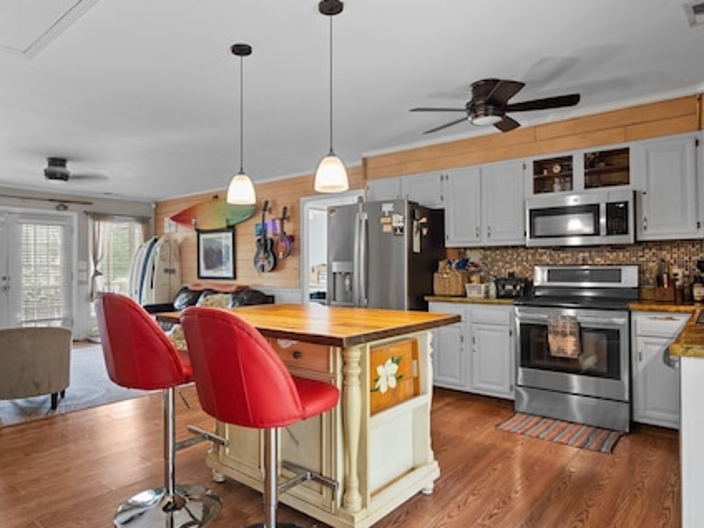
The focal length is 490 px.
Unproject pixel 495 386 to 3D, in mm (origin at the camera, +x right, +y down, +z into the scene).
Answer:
(1198, 1046, 4280)

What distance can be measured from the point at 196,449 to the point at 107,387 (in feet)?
6.30

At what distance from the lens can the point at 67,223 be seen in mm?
7384

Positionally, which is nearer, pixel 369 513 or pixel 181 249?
pixel 369 513

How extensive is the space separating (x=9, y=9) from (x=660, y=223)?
436cm

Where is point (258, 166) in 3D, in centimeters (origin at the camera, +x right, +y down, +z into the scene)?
(-121, -122, 607)

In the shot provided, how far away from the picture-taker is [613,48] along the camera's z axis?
10.2 ft

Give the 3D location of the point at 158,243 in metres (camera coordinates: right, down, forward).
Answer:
(-3.26, -0.34, 7.84)

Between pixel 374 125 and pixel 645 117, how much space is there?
2076 mm

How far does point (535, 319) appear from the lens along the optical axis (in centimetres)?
396

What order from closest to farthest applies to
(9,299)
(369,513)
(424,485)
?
(369,513) < (424,485) < (9,299)

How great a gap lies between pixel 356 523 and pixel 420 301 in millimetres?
2764

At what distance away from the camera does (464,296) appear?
15.4ft

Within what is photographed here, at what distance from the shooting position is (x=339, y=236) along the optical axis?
16.4 ft

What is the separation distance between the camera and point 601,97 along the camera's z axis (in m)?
3.94

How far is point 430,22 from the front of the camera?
2.64m

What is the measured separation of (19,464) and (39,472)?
0.70 ft

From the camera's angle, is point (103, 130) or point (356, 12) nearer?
point (356, 12)

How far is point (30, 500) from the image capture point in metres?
2.31

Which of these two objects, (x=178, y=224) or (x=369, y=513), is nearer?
(x=369, y=513)

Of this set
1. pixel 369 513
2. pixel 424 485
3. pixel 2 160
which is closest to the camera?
pixel 369 513

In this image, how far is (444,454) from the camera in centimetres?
313

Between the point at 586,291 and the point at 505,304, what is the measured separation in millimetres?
628
